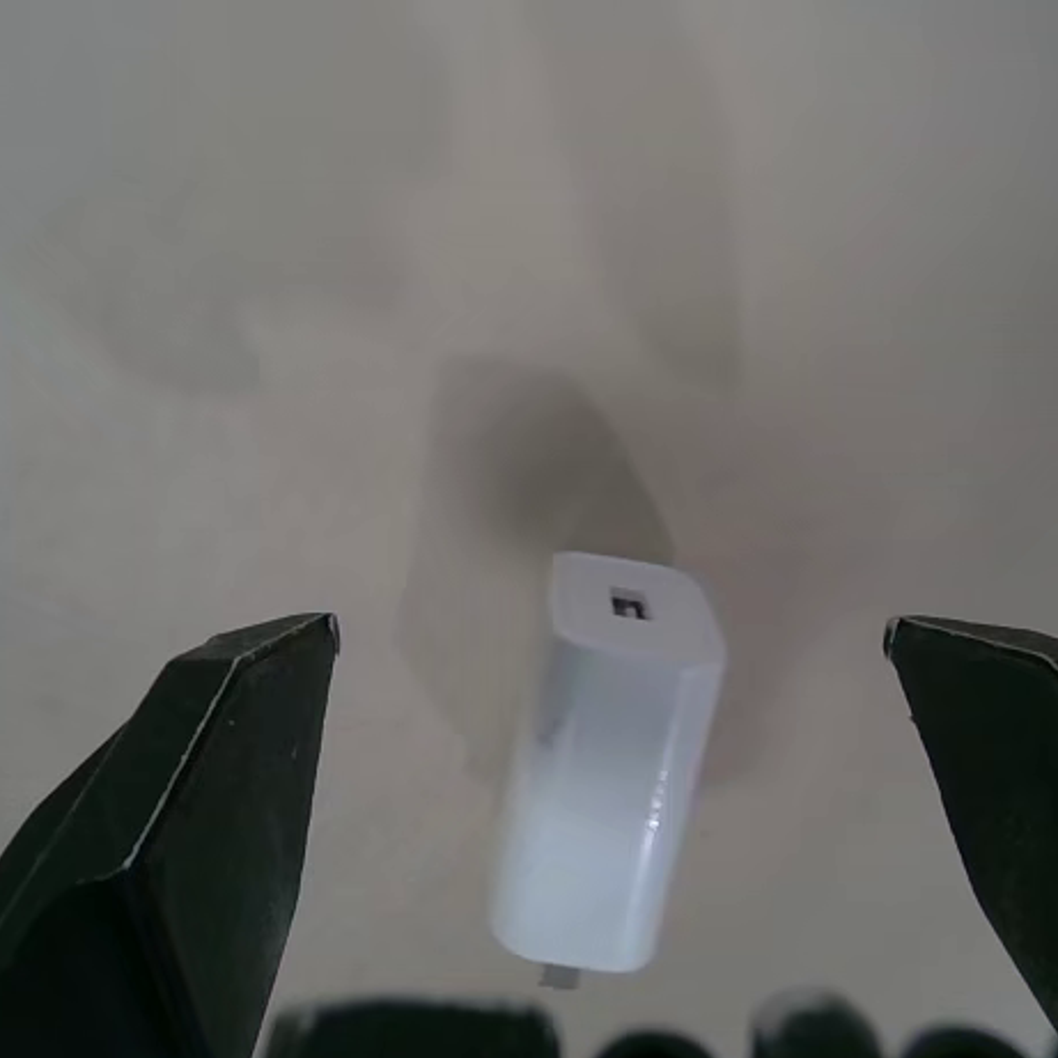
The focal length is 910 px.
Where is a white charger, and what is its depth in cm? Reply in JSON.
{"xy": [611, 758], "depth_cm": 11.7}
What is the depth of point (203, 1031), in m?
0.066
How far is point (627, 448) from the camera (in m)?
0.140
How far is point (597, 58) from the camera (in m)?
0.124
